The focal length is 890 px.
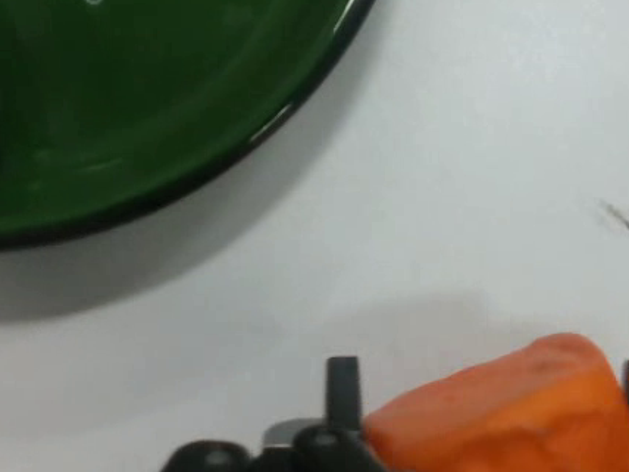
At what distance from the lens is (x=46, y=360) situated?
0.795ft

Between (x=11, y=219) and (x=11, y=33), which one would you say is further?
(x=11, y=33)

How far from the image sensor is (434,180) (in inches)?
9.58

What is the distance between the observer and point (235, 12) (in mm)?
251

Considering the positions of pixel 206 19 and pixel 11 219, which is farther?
pixel 206 19

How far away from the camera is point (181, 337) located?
240 mm

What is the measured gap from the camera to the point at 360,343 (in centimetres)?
23.5

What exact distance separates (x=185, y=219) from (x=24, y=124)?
2.08 inches

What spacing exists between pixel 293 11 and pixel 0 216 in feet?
0.306

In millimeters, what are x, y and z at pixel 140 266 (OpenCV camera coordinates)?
(-48, 8, 246)

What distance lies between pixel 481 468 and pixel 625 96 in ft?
0.444

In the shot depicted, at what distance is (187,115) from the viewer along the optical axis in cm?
24.6

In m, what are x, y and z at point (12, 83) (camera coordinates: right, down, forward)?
(-0.085, -0.043, 0.255)

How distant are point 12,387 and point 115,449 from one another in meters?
0.033

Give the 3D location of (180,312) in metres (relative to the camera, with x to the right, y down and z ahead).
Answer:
(-0.036, 0.021, 0.242)

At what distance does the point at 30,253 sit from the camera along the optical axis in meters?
0.249

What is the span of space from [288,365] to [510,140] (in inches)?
3.40

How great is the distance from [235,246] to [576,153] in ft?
0.317

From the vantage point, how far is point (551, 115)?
24.3cm

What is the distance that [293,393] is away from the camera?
0.234 m

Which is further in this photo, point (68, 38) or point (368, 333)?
point (68, 38)
